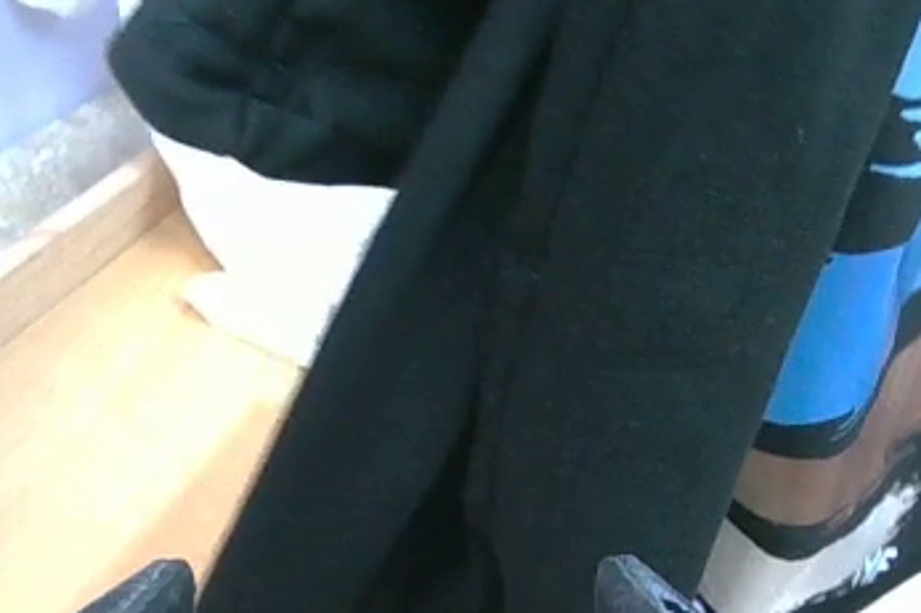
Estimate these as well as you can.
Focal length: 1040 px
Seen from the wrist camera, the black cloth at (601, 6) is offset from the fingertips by 3 centimetres to the right.
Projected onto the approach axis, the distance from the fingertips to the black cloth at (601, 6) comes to 8 centimetres.
